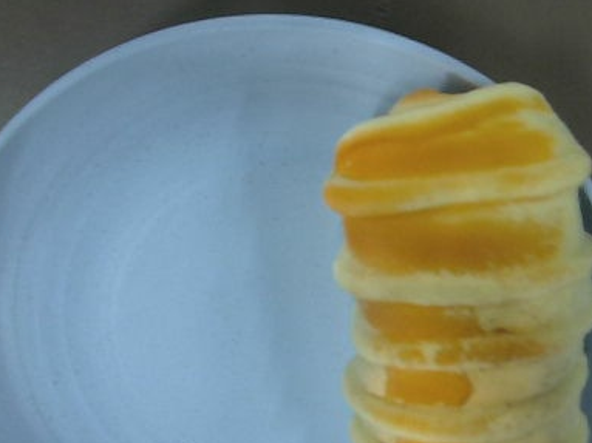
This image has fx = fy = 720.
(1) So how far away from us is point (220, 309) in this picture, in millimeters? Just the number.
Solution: 227
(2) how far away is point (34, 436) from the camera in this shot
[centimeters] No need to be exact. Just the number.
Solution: 24
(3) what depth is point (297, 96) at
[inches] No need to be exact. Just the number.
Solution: 8
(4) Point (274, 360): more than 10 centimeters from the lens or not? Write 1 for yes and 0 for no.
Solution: 1
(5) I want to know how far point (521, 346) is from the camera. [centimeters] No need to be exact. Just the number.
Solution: 16
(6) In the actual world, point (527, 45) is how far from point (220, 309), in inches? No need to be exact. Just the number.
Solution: 5
